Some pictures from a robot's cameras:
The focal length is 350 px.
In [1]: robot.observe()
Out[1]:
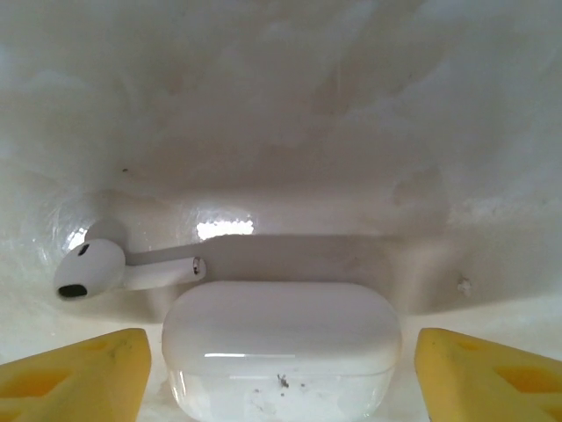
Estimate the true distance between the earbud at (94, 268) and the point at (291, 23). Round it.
~7 centimeters
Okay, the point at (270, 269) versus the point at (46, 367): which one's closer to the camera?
The point at (46, 367)
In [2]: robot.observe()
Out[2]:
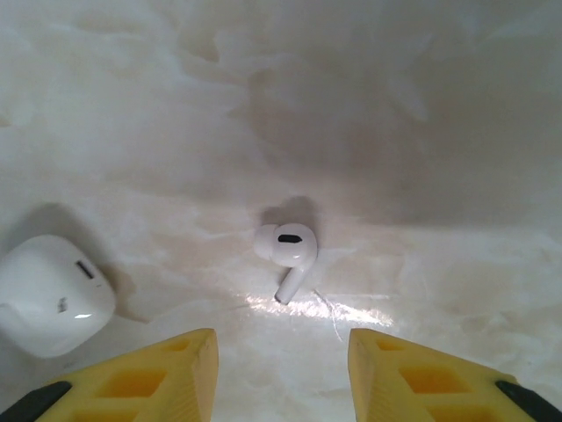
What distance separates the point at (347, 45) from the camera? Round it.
~11 centimeters
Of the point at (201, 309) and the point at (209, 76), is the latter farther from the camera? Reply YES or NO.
NO
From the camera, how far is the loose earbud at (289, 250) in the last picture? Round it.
~12 centimeters
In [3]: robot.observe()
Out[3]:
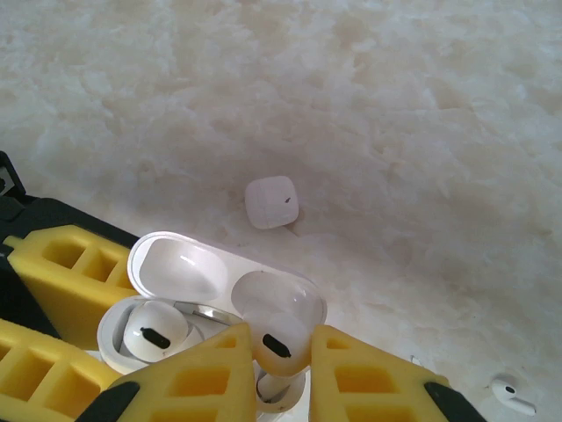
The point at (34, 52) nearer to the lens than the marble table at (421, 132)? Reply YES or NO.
NO
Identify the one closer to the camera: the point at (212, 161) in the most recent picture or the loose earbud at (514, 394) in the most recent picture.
The loose earbud at (514, 394) in the most recent picture
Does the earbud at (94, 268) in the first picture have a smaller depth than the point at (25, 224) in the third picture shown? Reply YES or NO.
YES
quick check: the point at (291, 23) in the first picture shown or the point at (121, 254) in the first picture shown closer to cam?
The point at (291, 23) in the first picture shown
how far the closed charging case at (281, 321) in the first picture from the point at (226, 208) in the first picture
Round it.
~3 centimeters
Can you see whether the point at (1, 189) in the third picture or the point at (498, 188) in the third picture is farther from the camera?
The point at (498, 188) in the third picture
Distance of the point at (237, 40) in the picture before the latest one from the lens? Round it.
~11 centimeters
